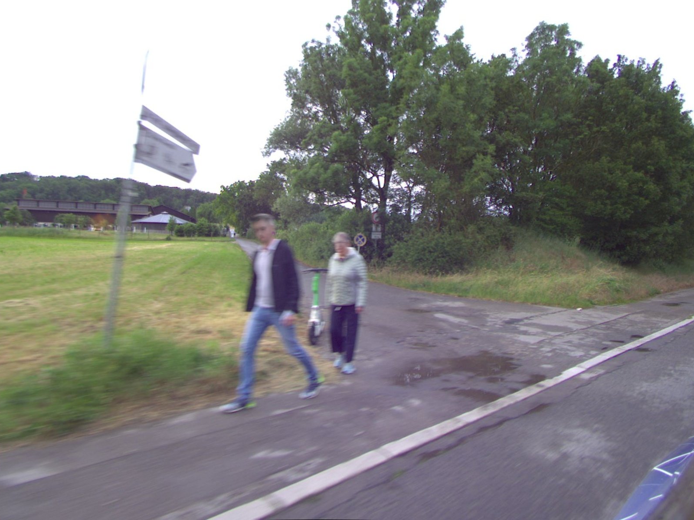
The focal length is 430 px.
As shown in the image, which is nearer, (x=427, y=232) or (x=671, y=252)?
(x=427, y=232)

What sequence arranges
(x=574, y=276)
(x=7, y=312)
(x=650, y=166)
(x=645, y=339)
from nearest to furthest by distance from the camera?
(x=7, y=312)
(x=645, y=339)
(x=574, y=276)
(x=650, y=166)

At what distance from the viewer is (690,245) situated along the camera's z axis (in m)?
28.5

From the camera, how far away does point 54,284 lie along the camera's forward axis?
11.5 metres

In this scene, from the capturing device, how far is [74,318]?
7.34 m

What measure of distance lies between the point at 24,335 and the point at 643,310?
1380 cm

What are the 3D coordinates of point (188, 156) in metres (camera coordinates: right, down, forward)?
(-2.00, -1.26, 5.30)

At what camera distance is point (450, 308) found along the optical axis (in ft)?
35.2

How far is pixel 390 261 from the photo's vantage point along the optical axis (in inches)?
709

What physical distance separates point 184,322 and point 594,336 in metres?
7.34

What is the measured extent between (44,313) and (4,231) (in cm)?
8077

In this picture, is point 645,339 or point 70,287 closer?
point 645,339

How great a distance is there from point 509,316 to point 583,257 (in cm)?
1064

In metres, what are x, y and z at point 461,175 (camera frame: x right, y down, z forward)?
(4.96, -3.53, 18.99)

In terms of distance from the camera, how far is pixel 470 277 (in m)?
15.3

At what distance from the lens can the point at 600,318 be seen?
33.4 feet

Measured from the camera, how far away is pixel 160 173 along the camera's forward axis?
15.6ft

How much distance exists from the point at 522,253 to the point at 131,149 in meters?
16.5

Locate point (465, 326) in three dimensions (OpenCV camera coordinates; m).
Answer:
(2.30, 1.25, 8.58)

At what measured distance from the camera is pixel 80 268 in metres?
17.1

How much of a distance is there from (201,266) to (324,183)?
23.1ft

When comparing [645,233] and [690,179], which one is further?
[690,179]

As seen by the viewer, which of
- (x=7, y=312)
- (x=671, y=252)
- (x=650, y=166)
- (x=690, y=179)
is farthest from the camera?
(x=671, y=252)
